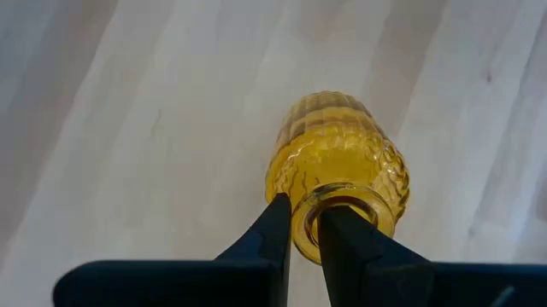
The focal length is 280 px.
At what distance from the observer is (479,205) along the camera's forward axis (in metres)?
0.257

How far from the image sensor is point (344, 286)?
0.241 feet

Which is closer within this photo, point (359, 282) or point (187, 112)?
point (359, 282)

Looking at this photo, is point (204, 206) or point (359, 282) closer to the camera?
point (359, 282)

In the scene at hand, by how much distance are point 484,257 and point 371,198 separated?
0.793 feet

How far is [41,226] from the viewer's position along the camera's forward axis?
23.7 cm

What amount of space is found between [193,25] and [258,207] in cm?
17.5

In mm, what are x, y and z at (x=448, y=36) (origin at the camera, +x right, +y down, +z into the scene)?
(164, -115, 261)

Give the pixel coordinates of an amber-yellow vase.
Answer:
(337, 149)

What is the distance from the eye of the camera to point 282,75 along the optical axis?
9.91 inches

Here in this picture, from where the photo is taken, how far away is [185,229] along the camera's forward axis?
0.796 feet

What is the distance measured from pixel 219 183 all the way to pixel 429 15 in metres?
0.253

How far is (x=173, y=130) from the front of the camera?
0.805 feet

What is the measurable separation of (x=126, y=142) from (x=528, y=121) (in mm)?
376

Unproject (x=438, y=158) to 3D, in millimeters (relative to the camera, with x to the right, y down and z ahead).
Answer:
(151, 1, 257)

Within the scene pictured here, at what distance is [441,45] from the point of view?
10.24 inches

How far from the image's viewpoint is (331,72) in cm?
25.4
